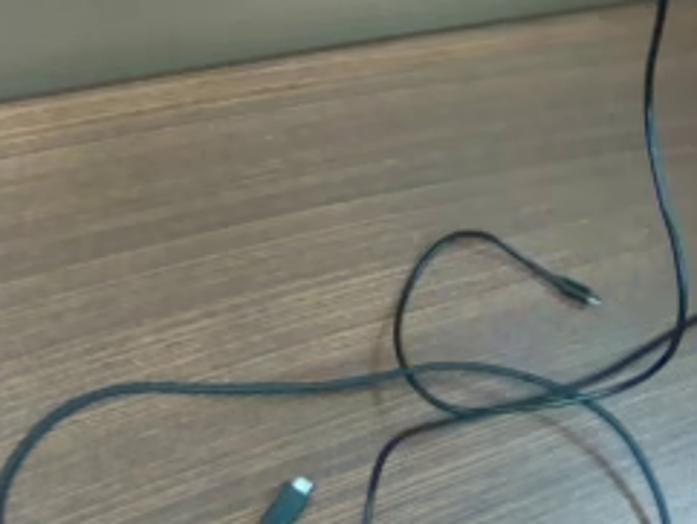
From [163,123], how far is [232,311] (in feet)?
0.369

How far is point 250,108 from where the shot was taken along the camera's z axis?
0.513 metres

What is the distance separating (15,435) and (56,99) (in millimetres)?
180

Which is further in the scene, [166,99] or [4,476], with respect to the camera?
[166,99]

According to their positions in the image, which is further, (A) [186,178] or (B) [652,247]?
(B) [652,247]

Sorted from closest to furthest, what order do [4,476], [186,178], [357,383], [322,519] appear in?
[4,476] < [322,519] < [357,383] < [186,178]

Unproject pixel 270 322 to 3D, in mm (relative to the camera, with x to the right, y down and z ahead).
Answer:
(-38, 30, 454)

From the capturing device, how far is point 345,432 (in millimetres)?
437

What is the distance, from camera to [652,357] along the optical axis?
506 millimetres

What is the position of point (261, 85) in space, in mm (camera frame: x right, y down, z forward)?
(-48, -97, 522)

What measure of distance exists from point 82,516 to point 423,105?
11.73 inches

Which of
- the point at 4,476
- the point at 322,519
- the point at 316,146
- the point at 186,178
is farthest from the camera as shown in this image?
the point at 316,146

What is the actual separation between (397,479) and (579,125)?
0.848ft

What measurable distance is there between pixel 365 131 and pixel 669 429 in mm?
227

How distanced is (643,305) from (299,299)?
19.6 centimetres

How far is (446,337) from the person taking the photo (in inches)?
18.79

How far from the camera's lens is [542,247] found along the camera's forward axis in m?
0.522

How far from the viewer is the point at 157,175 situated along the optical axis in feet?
1.562

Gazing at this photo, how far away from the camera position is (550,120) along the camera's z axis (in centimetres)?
57.1

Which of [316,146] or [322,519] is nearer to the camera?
[322,519]

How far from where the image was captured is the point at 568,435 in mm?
469

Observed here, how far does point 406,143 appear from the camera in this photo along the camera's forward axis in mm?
531

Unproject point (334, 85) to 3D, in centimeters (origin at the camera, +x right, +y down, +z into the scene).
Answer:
(-0.9, -9.9, 53.7)
